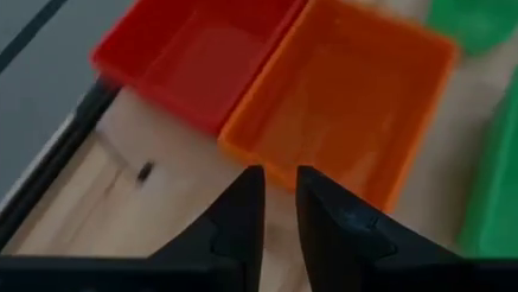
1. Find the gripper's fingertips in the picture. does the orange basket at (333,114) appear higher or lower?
higher
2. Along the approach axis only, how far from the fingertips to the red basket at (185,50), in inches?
~10.0 inches
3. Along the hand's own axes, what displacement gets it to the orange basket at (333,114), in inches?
right: 2.3 inches, down: 1.9 inches, forward: 7.9 inches
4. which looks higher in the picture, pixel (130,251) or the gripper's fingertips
the gripper's fingertips
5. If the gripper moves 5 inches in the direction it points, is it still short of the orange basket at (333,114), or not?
yes
